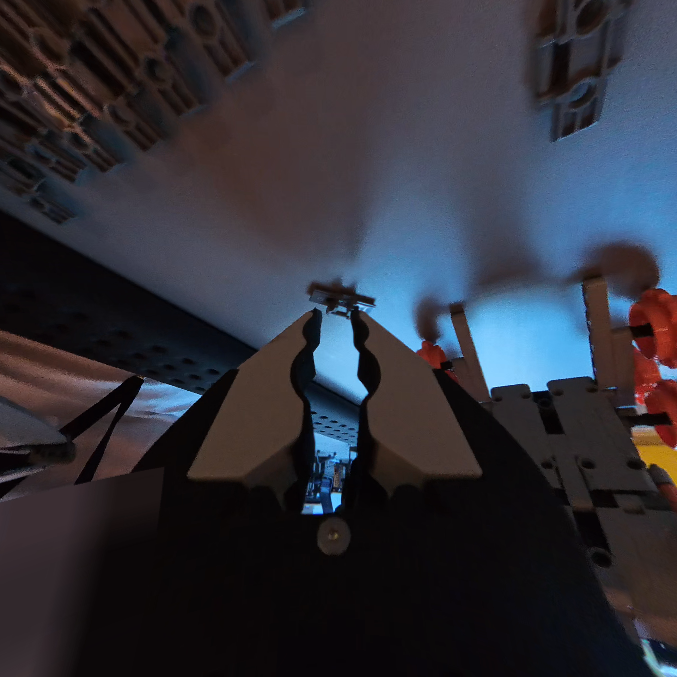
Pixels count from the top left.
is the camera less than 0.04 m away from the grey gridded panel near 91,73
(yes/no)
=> no
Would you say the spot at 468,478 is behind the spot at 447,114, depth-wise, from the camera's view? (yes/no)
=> no
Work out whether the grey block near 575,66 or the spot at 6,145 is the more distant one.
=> the spot at 6,145
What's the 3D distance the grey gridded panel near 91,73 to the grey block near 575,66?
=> around 0.124 m
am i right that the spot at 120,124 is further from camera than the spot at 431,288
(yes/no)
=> no
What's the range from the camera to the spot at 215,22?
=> around 0.066 m
